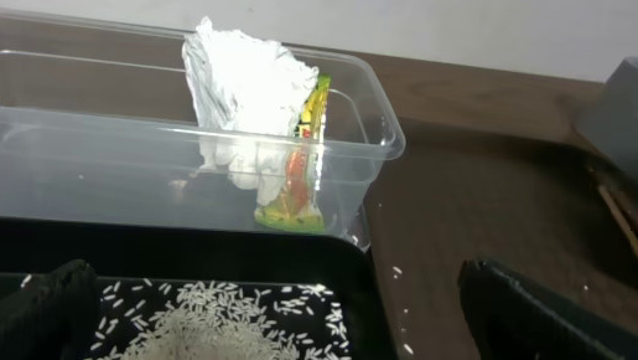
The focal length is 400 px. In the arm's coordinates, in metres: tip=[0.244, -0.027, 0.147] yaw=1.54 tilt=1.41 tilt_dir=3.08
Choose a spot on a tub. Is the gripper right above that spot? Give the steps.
Tub: pixel (25, 111)
Going straight down, the gripper lands: below the image
Offset right in the image: about -0.129 m
Offset up in the image: about 0.127 m
Image right, in the arm's axes = (cos(yaw), sin(yaw)) = (cos(1.54), sin(1.54)) = (0.031, 1.000)
Image up, in the arm's axes = (-sin(yaw), cos(yaw)) = (-1.000, 0.031)
Move = offset right * image right + offset up * image up = -0.129 * (0.031, 1.000) + 0.127 * (-1.000, 0.031) = (-0.131, -0.125) m
New position = tip + move = (0.244, -0.027) + (-0.131, -0.125) = (0.113, -0.152) m
Distance to move = sqrt((-0.131)^2 + (-0.125)^2) = 0.181 m
Lined up (within 0.02 m)? 0.181 >= 0.02, so no
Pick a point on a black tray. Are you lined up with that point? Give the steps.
Black tray: pixel (125, 255)
Going straight down, the gripper lands: below the image
Offset right in the image: about -0.071 m
Offset up in the image: about 0.106 m
Image right, in the arm's axes = (cos(yaw), sin(yaw)) = (cos(1.54), sin(1.54)) = (0.031, 1.000)
Image up, in the arm's axes = (-sin(yaw), cos(yaw)) = (-1.000, 0.031)
Move = offset right * image right + offset up * image up = -0.071 * (0.031, 1.000) + 0.106 * (-1.000, 0.031) = (-0.108, -0.068) m
New position = tip + move = (0.244, -0.027) + (-0.108, -0.068) = (0.136, -0.095) m
Distance to move = sqrt((-0.108)^2 + (-0.068)^2) = 0.128 m
Lined up (within 0.02 m)? 0.128 >= 0.02, so no
